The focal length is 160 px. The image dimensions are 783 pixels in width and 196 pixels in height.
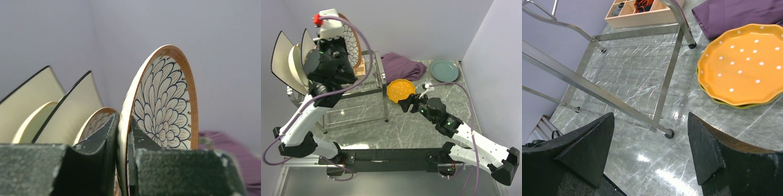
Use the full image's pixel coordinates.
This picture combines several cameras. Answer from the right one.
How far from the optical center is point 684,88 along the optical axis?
42.1 cm

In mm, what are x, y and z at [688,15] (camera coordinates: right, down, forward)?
(108, -264, 515)

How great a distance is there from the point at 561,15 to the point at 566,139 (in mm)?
738

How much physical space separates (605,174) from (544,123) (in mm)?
411

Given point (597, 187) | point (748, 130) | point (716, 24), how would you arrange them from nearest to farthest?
1. point (597, 187)
2. point (748, 130)
3. point (716, 24)

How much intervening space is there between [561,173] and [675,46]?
0.369m

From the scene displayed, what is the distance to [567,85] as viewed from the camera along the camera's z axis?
28.36 inches

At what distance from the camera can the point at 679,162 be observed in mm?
355

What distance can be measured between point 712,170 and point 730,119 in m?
0.291

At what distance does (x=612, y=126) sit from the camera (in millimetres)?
145

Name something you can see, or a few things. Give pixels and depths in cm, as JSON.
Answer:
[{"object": "small wooden compartment box", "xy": [644, 18], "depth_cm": 56.6}, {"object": "orange dotted plate", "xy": [744, 63], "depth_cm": 34.5}, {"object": "lime-yellow plate", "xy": [734, 104], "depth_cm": 31.5}]

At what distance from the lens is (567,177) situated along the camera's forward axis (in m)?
0.073

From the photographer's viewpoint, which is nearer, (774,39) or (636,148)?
(774,39)

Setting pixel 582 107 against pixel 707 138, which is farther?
pixel 582 107

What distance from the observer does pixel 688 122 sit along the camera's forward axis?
0.141 meters

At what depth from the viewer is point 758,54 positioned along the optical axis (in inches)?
13.23

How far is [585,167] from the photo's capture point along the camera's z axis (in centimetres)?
9.2

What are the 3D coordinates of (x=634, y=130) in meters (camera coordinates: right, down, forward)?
(-0.058, 0.092, 0.442)
